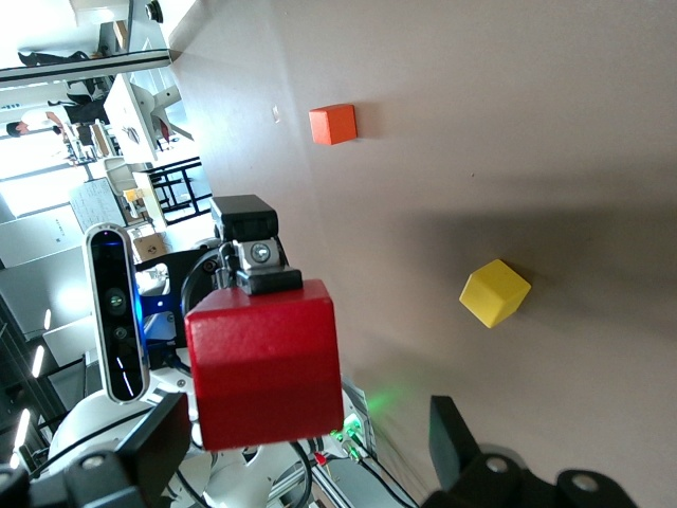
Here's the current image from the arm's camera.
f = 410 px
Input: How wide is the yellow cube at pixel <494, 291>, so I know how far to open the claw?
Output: 6.4 cm
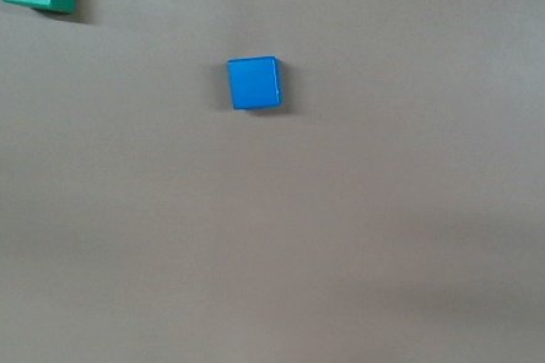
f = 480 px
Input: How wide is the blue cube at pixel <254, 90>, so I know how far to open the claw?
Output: 5.2 cm
